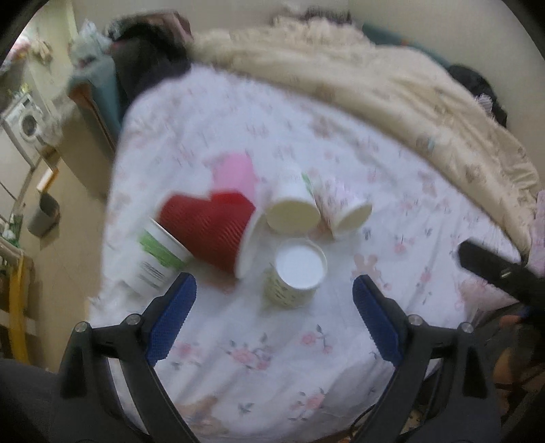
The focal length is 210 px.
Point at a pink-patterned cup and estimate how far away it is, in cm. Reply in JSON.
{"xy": [344, 211], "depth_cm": 25.3}
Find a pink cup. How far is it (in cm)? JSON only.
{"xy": [235, 174], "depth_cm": 28.7}
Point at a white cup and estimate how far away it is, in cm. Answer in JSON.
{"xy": [293, 208], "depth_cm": 26.1}
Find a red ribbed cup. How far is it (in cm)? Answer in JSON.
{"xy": [213, 232], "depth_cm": 21.4}
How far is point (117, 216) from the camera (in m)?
0.274
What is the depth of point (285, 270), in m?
0.202
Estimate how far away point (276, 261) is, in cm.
20.6
